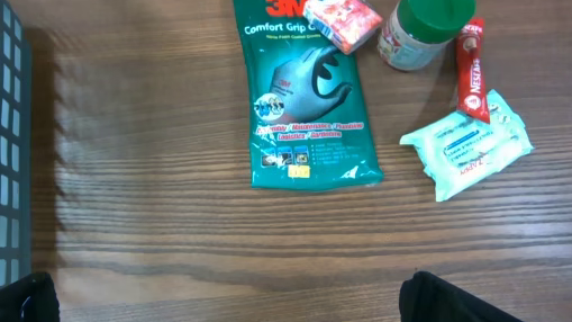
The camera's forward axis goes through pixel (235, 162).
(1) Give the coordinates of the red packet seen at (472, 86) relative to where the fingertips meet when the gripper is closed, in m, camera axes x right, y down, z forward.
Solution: (0.250, -0.113, 0.285)
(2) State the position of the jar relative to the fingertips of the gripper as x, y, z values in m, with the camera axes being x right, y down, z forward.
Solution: (0.192, -0.179, 0.251)
